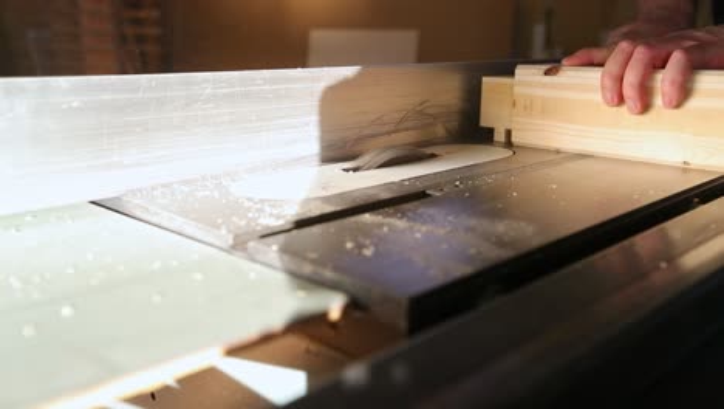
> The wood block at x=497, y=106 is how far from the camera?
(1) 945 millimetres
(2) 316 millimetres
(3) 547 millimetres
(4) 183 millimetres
(1) 945 millimetres
